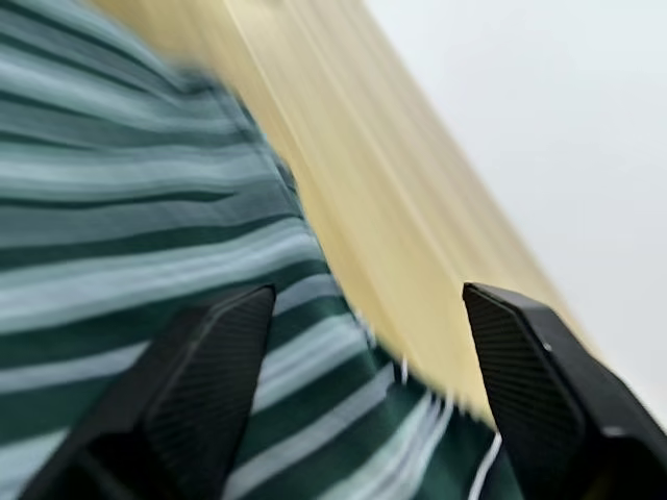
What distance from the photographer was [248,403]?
0.269 feet

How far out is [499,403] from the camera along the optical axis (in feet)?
0.247

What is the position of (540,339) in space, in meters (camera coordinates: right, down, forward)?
(0.040, 0.014, 0.062)

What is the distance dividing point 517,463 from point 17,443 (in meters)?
0.126

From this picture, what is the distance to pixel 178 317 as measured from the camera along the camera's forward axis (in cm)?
6.9

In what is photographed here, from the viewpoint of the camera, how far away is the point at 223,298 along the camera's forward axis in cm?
7.6

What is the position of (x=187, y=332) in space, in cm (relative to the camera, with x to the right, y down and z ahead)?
(-2.9, 1.4, 6.3)

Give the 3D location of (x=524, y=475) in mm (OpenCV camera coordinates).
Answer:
(39, 43, 65)

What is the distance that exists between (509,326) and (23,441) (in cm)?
12.9

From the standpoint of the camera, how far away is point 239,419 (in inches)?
2.99

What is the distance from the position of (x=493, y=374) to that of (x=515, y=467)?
0.019 m

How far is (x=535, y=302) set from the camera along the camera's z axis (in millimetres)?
73

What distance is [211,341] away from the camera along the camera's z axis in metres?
0.065

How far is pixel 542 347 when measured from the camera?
0.061 m

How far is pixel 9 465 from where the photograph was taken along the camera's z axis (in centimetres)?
8.0
